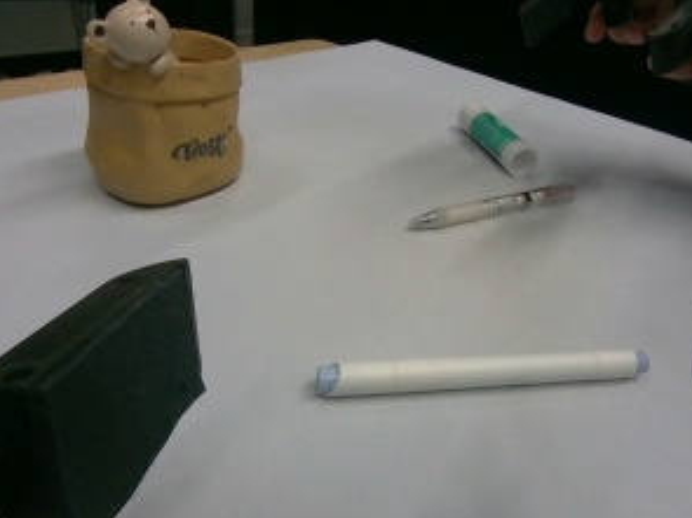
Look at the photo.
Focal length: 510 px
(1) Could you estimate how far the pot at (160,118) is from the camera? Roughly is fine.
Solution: Somewhere near 27 centimetres.
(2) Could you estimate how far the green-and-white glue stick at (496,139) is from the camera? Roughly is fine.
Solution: Somewhere near 39 centimetres.
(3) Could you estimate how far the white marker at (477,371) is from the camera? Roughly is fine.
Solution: Somewhere near 20 centimetres.
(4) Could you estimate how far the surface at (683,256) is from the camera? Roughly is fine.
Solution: Somewhere near 31 centimetres.
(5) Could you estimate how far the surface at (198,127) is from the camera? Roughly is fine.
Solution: Somewhere near 28 centimetres.
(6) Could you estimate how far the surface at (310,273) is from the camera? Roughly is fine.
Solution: Somewhere near 26 centimetres.
